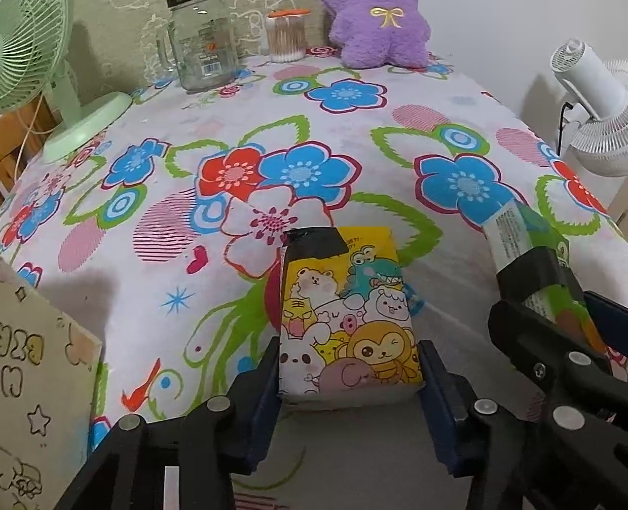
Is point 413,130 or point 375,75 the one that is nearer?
point 413,130

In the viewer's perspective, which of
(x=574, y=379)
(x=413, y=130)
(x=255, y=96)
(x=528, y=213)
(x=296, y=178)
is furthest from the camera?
(x=255, y=96)

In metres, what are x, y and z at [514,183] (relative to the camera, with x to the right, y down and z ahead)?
(0.142, -0.053, 0.186)

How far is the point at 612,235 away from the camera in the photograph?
14.8 centimetres

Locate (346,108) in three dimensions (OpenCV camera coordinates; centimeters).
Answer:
(2.8, -13.5, 26.4)

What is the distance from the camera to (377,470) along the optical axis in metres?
0.095

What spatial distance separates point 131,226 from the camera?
0.195 metres

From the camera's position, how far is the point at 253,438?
7.0 cm

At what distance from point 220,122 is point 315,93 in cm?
10.2

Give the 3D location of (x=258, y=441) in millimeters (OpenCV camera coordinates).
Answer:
(-16, 50, 73)

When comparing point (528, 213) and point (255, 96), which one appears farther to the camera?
point (255, 96)

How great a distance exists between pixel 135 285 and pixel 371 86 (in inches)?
11.58

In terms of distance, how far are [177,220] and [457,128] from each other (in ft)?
0.771

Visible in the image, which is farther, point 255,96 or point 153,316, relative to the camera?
point 255,96

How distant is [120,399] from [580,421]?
0.564 feet

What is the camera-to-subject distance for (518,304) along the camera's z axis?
9.0 cm

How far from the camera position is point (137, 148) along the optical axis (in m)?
0.271

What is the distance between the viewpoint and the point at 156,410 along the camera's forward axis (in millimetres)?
116

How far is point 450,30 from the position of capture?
0.416 metres

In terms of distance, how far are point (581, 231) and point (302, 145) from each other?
8.46 inches

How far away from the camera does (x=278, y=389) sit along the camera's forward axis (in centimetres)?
9.8

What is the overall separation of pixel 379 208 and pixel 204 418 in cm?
14.5

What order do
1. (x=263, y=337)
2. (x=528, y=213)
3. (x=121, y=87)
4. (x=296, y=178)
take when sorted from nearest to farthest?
(x=528, y=213) < (x=263, y=337) < (x=296, y=178) < (x=121, y=87)
